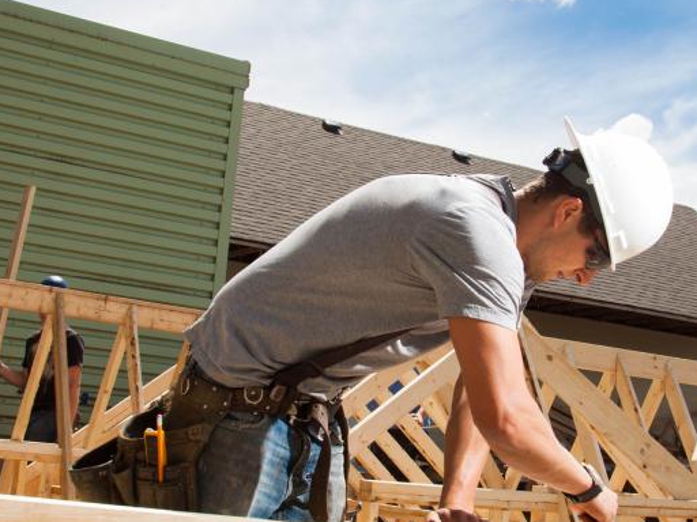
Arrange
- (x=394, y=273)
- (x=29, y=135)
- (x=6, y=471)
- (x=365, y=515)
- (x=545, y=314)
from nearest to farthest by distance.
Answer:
(x=394, y=273)
(x=365, y=515)
(x=6, y=471)
(x=29, y=135)
(x=545, y=314)

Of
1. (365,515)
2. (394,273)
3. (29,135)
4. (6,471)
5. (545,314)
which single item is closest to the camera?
(394,273)

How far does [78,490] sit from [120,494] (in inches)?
7.2

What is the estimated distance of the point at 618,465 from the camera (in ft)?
23.4

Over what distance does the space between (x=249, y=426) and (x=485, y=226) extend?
78cm

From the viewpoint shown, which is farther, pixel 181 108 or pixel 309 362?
pixel 181 108

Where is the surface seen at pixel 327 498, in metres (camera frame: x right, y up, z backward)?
(-0.05, -0.60, -2.89)

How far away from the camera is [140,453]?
284 centimetres

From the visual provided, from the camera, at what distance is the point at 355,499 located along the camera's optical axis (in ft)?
19.8

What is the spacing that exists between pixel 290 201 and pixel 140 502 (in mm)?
12592

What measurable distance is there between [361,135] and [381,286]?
16.6m

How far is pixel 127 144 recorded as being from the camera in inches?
480

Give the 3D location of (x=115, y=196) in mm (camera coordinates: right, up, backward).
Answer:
(-2429, 680, -12065)

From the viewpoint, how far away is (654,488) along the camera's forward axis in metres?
6.79

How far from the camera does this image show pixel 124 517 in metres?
2.08

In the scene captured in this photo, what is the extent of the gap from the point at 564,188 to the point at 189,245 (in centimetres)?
988

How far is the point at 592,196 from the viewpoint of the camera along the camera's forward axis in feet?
9.06

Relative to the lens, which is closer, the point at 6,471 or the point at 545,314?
the point at 6,471

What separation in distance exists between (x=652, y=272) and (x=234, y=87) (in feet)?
31.2

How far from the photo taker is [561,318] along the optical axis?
17.0 m

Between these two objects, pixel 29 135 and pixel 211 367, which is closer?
pixel 211 367

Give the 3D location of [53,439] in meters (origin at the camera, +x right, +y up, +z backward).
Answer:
(-2.32, -1.42, -9.17)

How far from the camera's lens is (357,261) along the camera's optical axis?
266 cm
